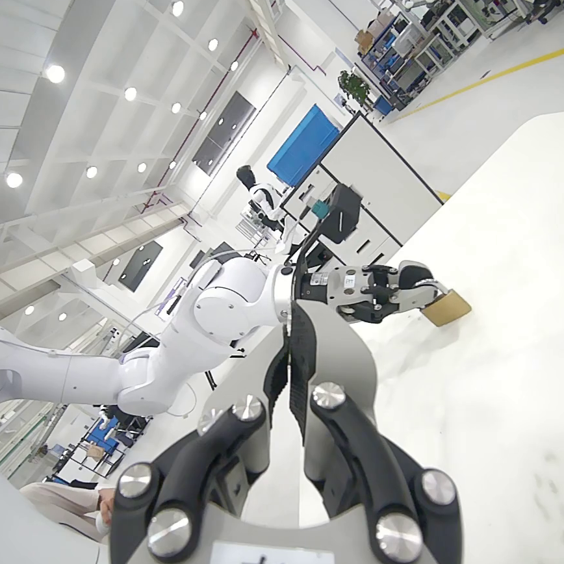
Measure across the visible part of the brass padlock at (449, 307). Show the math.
Physical size ≈ 4.3 cm
Edge pixels: (430, 321), (463, 299)
Size in the image = sqrt((463 - 430)^2 + (321 - 299)^2) = 40 px
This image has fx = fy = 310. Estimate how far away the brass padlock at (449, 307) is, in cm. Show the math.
Distance = focal length * physical size / size in the image = 310 * 4.3 / 40 = 33.3 cm
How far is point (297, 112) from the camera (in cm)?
574.2
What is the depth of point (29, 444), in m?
4.428
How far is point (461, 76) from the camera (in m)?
3.958
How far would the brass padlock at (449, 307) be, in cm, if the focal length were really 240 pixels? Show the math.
Distance = focal length * physical size / size in the image = 240 * 4.3 / 40 = 25.8 cm
